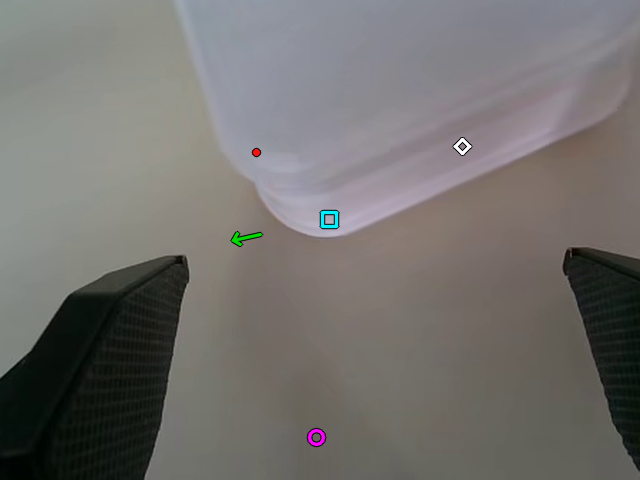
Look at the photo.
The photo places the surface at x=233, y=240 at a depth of 5 inches.
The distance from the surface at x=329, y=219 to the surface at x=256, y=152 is 1 inch.
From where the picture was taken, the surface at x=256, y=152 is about 4 inches away.
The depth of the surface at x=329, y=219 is 5 inches.
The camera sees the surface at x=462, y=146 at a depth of 4 inches.
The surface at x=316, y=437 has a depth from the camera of 4 inches.
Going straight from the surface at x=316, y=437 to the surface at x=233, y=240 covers 2 inches.
